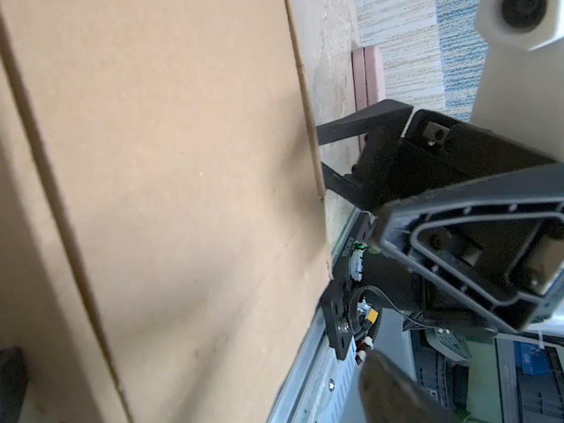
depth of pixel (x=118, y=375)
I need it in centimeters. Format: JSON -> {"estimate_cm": 8}
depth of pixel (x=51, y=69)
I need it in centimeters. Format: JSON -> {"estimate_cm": 6}
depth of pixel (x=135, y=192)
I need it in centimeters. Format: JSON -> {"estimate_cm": 8}
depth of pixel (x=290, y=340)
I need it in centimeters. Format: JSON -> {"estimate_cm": 17}
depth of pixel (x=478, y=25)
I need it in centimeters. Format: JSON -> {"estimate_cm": 19}
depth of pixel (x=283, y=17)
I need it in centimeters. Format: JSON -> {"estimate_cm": 16}
